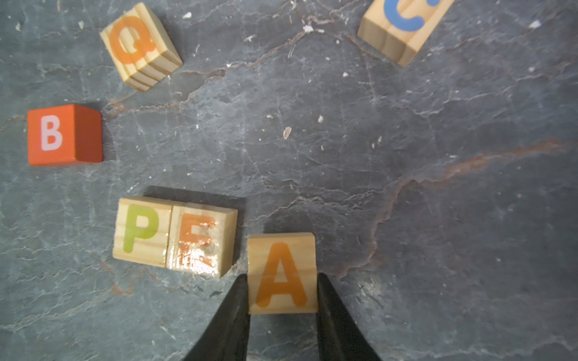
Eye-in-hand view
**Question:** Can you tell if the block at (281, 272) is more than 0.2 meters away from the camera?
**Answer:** No

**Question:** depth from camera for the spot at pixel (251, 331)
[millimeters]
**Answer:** 111 millimeters

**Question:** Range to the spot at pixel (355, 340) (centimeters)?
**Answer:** 6.4 centimeters

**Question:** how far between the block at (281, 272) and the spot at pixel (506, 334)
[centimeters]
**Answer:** 11.3 centimeters

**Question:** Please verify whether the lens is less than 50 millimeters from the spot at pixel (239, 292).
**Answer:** No

